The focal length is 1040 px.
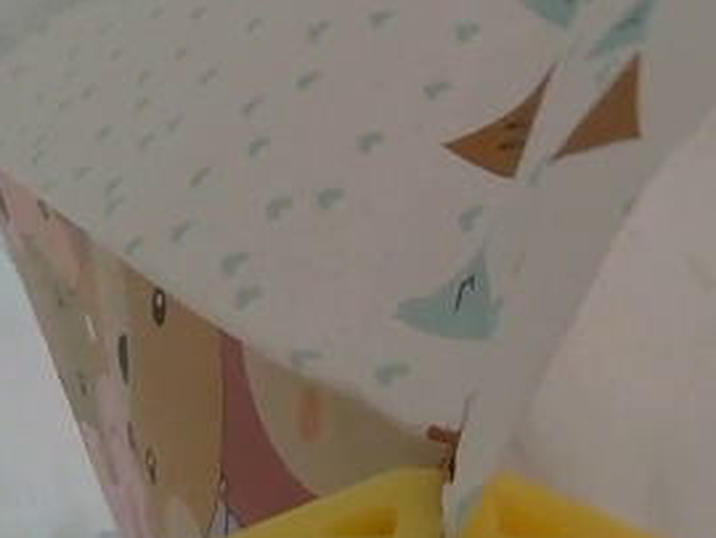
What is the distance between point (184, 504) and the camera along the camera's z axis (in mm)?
176

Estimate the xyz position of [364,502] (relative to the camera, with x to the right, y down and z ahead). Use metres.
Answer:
(0.001, 0.019, 0.084)

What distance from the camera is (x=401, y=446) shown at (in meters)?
0.106

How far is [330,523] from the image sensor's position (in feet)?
0.266

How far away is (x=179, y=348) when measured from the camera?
0.527ft

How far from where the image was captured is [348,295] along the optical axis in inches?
4.68

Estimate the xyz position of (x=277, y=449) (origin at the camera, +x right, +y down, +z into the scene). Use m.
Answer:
(-0.010, 0.023, 0.136)

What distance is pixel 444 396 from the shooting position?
0.329 ft

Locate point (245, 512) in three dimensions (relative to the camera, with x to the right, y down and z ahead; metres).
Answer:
(-0.016, 0.035, 0.152)

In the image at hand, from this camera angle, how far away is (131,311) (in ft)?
0.580

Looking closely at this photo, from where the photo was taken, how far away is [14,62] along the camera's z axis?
28.2 cm

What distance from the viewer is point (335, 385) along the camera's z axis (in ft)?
0.364
